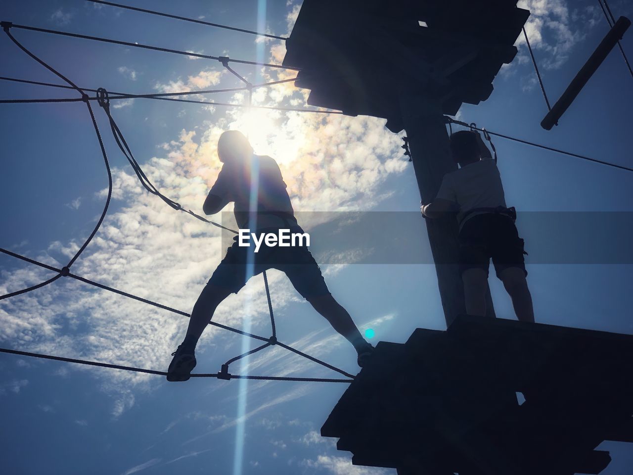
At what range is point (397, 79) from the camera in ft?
14.9

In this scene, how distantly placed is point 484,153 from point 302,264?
1672 mm

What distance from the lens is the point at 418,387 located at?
2963mm

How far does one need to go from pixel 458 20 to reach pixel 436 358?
3.21 metres

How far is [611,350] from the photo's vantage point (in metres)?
2.64

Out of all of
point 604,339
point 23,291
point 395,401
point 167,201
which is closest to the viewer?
point 604,339

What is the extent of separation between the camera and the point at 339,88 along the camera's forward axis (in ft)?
16.2

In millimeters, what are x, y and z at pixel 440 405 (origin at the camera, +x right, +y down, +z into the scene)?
(721, 973, 3027)

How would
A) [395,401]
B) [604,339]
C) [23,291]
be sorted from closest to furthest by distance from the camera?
[604,339] → [395,401] → [23,291]

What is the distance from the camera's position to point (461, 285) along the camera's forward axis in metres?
3.43

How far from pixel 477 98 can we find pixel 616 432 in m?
3.08

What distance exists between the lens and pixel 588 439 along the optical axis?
10.5 feet

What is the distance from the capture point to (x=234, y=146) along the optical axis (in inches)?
155

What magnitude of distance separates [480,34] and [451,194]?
204 centimetres

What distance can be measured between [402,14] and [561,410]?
11.1 ft

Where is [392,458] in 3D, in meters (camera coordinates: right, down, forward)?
(0.50, 1.46, 3.46)

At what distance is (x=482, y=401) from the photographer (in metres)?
3.01

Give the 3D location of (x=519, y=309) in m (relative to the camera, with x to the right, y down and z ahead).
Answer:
(1.20, 0.42, 3.08)

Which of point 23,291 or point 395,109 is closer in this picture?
point 23,291

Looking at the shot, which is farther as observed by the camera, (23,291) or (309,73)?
(309,73)

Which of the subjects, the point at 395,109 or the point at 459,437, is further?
the point at 395,109

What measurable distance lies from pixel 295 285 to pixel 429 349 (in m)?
1.22

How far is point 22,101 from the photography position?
3.93 meters
